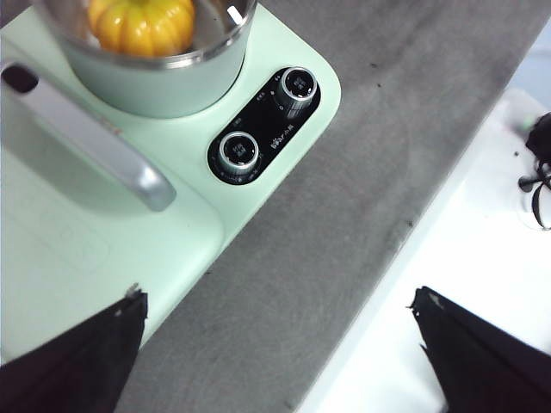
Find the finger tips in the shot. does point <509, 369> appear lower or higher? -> lower
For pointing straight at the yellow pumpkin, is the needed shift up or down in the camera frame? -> up
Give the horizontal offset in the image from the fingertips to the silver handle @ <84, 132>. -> 13 centimetres left
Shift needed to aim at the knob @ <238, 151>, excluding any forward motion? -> 4 centimetres left, 0 centimetres up
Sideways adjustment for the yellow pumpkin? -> 10 centimetres left
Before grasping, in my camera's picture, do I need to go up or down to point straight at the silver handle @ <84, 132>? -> up
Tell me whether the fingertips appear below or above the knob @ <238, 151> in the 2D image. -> below
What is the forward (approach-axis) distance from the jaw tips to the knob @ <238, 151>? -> approximately 22 centimetres
